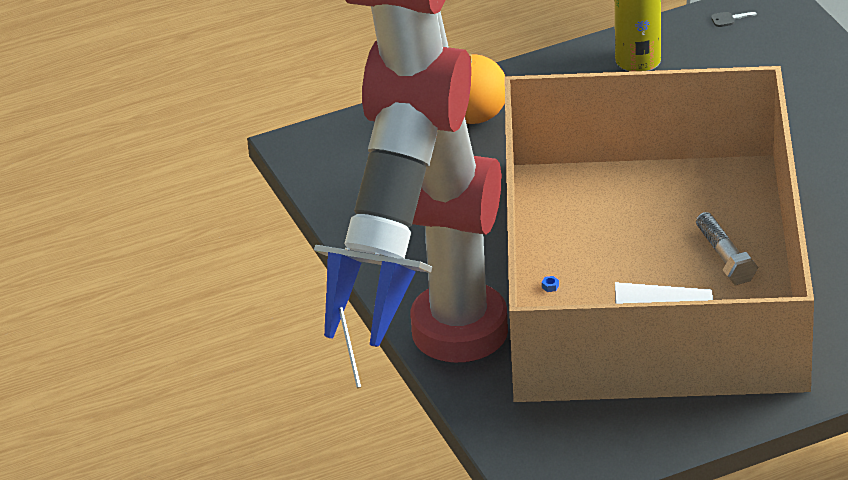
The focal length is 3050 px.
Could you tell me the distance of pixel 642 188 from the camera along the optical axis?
335.0cm

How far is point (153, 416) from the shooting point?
448.4 centimetres

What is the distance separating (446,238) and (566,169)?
357 millimetres

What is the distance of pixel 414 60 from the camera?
2.774 m

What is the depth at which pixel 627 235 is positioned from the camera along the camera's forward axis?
10.783ft

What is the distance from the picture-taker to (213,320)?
4650 millimetres

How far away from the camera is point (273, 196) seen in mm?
4886

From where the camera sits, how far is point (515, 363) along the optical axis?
305.7cm

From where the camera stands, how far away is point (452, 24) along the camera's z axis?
5.240 m

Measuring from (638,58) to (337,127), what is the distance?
356mm

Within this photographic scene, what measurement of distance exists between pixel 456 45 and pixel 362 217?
243.4cm

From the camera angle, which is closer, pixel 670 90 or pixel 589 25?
pixel 670 90

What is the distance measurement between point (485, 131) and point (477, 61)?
8.1cm

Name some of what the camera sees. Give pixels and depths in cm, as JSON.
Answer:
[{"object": "bolt", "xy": [727, 250], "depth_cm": 321.9}]

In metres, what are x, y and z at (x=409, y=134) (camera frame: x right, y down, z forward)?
(-0.013, -0.096, 2.783)

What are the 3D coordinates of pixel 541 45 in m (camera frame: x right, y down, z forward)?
(0.199, -0.330, 5.177)

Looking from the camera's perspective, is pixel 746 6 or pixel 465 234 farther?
pixel 746 6

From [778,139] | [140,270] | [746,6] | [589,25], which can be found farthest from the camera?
[589,25]
